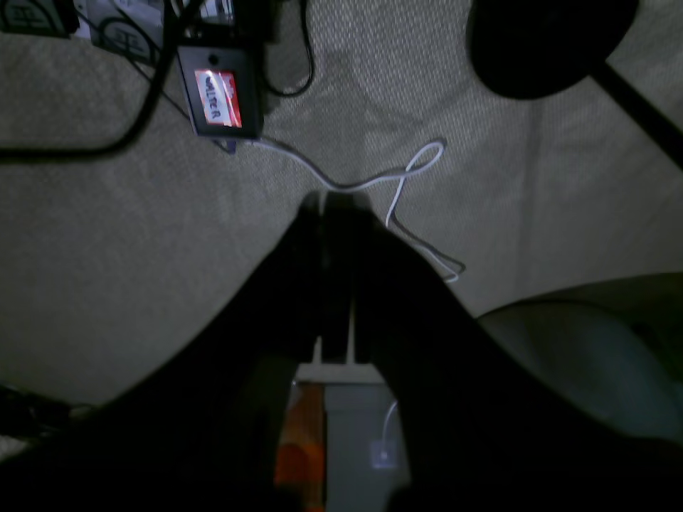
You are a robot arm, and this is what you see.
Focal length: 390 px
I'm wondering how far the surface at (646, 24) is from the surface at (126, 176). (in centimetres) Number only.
66.3
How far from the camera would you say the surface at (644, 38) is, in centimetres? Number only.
44.2
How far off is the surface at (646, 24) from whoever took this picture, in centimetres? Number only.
43.0
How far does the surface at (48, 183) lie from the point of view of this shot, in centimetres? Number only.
54.0
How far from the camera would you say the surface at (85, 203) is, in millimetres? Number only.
568
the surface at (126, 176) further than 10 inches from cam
Yes
